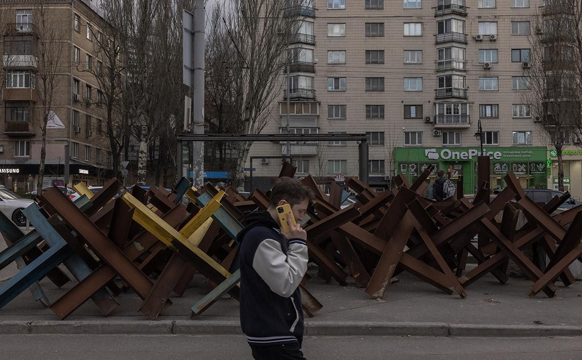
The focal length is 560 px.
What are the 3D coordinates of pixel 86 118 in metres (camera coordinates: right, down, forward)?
(-19.82, -5.94, 54.03)

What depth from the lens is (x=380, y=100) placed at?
5250cm

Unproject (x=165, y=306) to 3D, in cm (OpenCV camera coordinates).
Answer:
(-141, 142, 629)

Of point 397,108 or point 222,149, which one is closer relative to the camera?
point 222,149

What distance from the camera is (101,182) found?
55.5 meters

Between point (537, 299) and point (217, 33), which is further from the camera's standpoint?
point (217, 33)

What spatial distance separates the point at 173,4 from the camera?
31.5 metres

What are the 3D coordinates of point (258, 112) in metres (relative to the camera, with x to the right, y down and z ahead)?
(-1.94, -3.99, 33.12)

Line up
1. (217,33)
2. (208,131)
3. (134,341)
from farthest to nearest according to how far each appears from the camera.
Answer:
1. (208,131)
2. (217,33)
3. (134,341)

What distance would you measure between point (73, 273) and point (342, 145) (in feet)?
25.0

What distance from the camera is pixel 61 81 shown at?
50.2 meters

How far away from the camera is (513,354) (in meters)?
5.33

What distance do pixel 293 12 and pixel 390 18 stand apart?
2203 cm

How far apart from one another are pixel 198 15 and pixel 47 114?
85.2ft

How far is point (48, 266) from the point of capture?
6305 millimetres

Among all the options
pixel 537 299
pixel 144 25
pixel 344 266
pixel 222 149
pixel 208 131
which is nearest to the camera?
pixel 537 299

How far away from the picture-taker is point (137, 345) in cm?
557

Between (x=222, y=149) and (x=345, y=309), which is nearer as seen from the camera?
(x=345, y=309)

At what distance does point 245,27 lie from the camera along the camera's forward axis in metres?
32.1

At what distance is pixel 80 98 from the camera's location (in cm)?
5247

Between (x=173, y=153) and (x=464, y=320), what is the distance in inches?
1674

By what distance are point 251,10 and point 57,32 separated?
22979 millimetres

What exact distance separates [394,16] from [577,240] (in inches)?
1907
